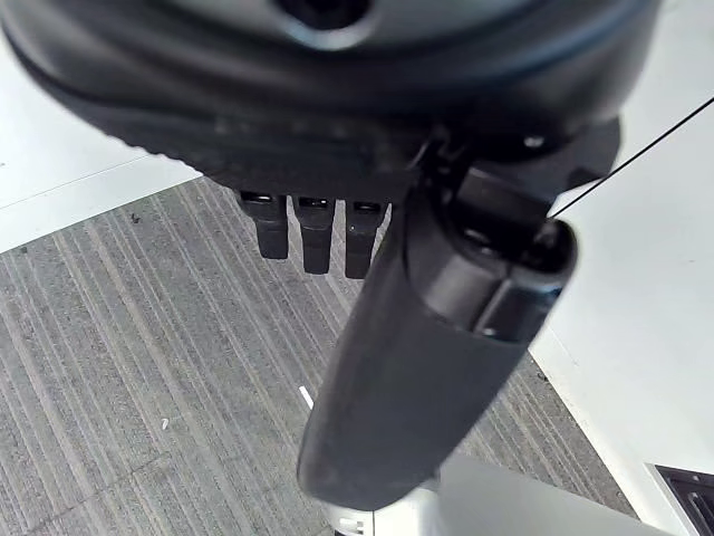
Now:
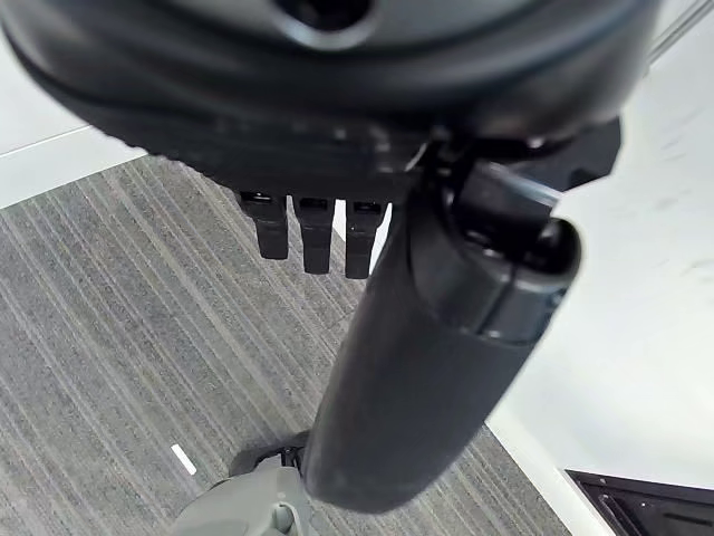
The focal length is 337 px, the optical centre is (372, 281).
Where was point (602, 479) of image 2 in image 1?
[696, 476]
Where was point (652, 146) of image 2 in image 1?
out of view
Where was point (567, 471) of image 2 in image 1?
[657, 467]
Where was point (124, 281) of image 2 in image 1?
hidden
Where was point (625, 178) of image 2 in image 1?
out of view
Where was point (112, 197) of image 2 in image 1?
hidden
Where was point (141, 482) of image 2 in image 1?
[276, 412]
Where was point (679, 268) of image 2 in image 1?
out of view
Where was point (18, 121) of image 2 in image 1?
hidden
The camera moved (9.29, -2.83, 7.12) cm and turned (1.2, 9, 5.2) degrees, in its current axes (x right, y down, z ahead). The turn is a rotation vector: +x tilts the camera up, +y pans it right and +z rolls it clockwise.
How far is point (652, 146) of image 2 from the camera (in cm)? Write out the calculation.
In image 1: out of view, so can't triangulate
Estimated depth ≈ 22.3 cm
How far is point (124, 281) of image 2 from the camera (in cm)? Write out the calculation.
In image 1: hidden, so can't triangulate
Estimated depth ≈ 53.5 cm
